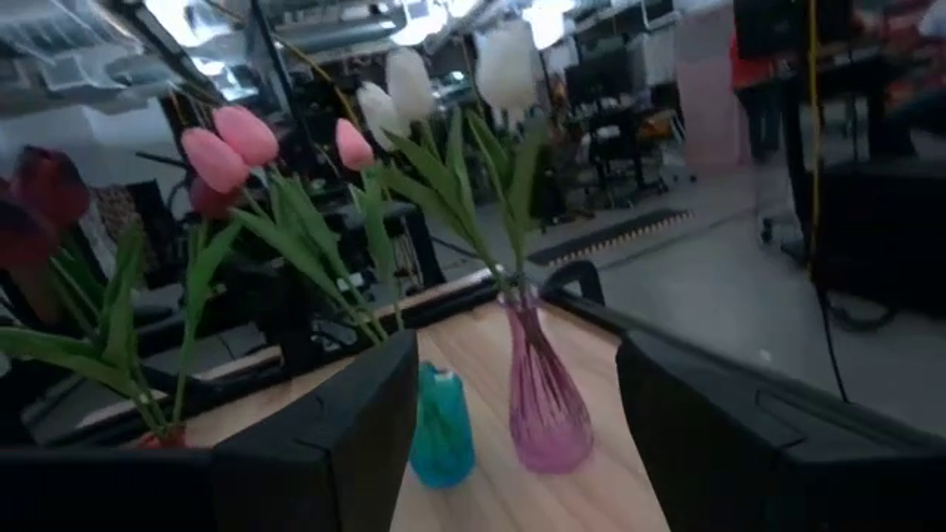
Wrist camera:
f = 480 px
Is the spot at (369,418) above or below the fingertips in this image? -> below
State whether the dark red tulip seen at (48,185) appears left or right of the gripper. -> left
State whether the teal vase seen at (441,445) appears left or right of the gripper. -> left
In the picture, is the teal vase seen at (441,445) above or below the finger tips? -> below
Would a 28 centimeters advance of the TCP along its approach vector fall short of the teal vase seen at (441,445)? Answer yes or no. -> no
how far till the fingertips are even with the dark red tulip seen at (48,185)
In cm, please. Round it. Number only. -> 17
